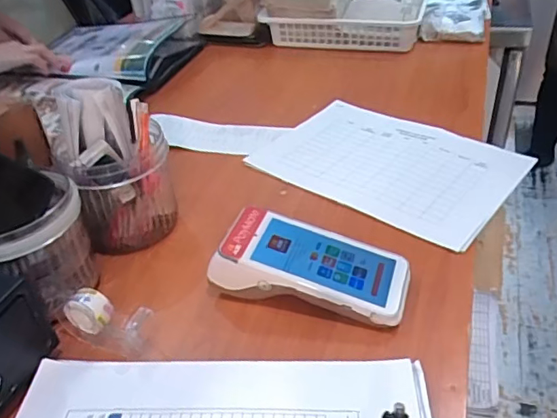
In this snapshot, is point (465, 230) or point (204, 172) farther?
point (204, 172)

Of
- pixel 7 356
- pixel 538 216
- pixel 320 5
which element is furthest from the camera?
pixel 538 216

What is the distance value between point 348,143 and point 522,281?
1247mm

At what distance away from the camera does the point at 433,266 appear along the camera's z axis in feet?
1.716

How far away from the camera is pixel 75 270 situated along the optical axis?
482 mm

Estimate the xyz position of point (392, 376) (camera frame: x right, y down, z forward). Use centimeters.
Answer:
(8.7, 12.9, 40.8)

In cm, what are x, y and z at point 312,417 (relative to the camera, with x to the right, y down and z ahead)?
(2.4, 15.0, 38.1)

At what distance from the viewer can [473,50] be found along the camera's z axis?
94.2 cm

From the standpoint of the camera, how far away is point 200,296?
505mm

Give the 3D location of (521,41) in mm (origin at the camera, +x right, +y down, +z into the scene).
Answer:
(617, -427, 1346)

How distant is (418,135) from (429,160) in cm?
5.8

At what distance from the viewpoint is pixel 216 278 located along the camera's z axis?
0.480 metres

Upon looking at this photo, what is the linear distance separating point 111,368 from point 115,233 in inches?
6.17

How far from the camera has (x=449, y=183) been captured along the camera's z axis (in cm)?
62.1

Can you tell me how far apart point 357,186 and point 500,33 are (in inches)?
36.90

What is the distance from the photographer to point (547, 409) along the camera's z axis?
4.378 ft

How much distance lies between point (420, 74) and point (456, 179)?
1.301ft

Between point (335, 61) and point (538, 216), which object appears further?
point (538, 216)

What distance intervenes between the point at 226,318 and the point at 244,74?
2.026ft

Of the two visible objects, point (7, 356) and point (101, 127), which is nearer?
point (7, 356)

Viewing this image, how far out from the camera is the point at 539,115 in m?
2.068

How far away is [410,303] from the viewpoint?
1.593ft

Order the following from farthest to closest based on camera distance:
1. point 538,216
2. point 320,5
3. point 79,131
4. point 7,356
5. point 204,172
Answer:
point 538,216
point 320,5
point 204,172
point 79,131
point 7,356
